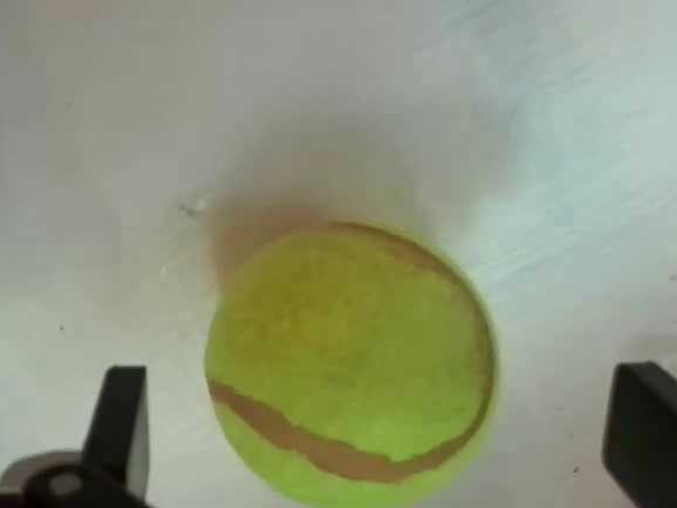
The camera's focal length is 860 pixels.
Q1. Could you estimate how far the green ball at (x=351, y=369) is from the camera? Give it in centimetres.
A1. It's roughly 15.8 centimetres from the lens.

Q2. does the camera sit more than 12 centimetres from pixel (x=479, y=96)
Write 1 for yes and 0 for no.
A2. 1

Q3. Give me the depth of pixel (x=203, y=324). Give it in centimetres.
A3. 21.5 centimetres, roughly.

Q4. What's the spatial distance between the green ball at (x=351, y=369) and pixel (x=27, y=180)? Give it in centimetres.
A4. Around 9.3 centimetres, point to point.

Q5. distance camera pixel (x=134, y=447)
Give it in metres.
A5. About 0.126 metres.

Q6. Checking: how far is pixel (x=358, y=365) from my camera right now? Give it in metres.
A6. Pixel (x=358, y=365) sits about 0.158 metres away.

